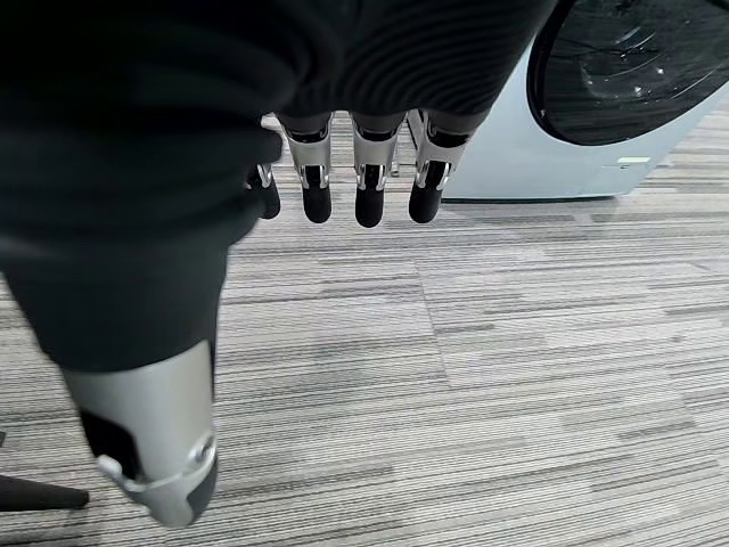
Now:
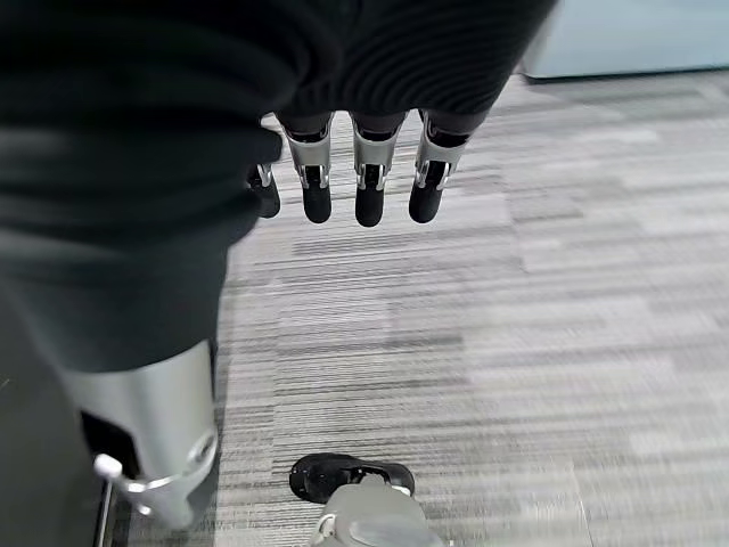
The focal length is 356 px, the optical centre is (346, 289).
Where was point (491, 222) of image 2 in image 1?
[413, 332]
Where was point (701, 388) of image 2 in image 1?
[615, 505]
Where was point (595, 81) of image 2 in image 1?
[491, 203]
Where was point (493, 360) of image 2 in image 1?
[425, 491]
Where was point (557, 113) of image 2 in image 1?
[463, 229]
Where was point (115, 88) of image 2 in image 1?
on the gripper
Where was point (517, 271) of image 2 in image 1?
[441, 385]
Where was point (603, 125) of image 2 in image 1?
[501, 243]
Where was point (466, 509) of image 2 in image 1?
out of view
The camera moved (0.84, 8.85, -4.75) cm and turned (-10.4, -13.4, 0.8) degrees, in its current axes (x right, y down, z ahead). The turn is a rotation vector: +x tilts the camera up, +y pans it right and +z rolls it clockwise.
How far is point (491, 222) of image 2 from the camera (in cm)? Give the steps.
In image 1: (413, 332)
Lens distortion: small
Corrected for the turn = (413, 332) rotated by (10.4, 13.4, -0.8) degrees = (505, 266)
Shift in y = 266 - 222 = 44 px
Pixels from centre = 266 - 289 = -23 px
Depth = (focal length * move down - pixels from centre * move ahead) / shift = (356 * 8.85 - (-23) * (-4.75)) / 44 = (3150.6 - 109.25) / 44 = 3041.35 / 44 = 69.1 cm
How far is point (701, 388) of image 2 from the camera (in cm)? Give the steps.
In image 1: (615, 505)
Lens distortion: small
Corrected for the turn = (615, 505) rotated by (10.4, 13.4, -0.8) degrees = (741, 458)
Shift in y = 458 - 388 = 70 px
Pixels from centre = 458 - 289 = 169 px
Depth = (focal length * move down - pixels from centre * move ahead) / shift = (356 * 8.85 - 169 * (-4.75)) / 70 = (3150.6 - (-802.75)) / 70 = 3953.35 / 70 = 56.5 cm
